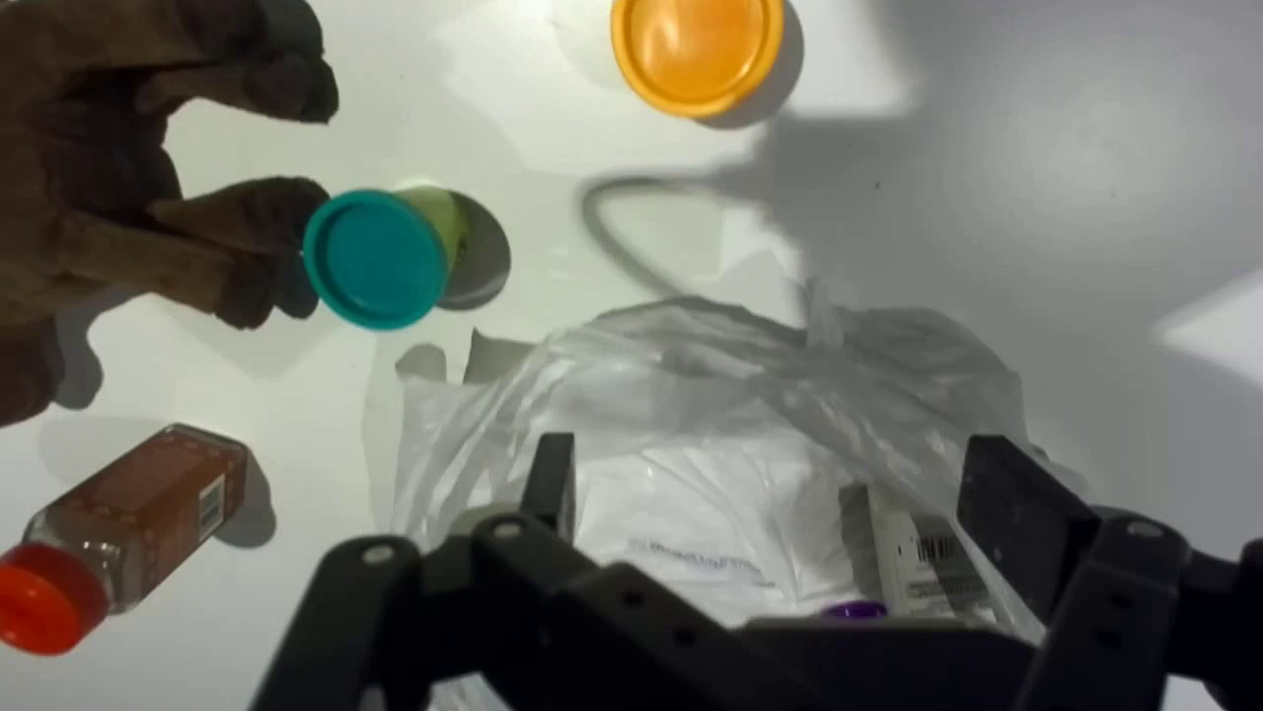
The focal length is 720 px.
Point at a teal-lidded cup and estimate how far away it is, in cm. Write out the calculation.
Location: (383, 243)
Edge pixels: (382, 190), (391, 329)
Size in pixels = √((391 − 382)² + (329 − 190)²) = 139 px
Actual size ≈ 4.9 cm
Distance = focal length × actual size / size in pixels = 720 × 4.9 / 139 = 25.4 cm
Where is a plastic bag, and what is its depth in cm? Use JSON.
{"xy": [734, 413], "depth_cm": 31.5}
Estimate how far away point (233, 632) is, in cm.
42.1
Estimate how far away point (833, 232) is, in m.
0.286
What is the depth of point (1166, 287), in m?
0.278
